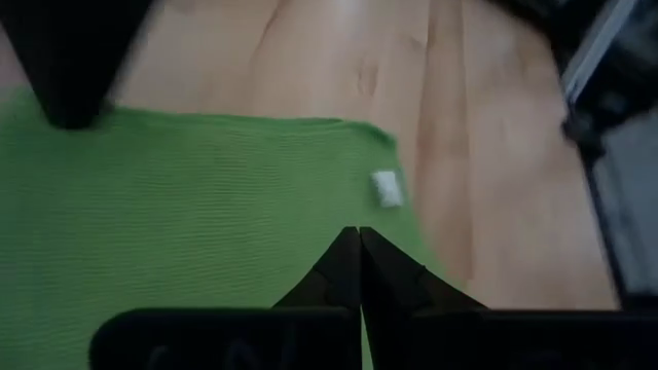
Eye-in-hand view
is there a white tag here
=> yes
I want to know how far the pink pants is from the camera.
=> I don't see the pink pants anywhere in the frame.
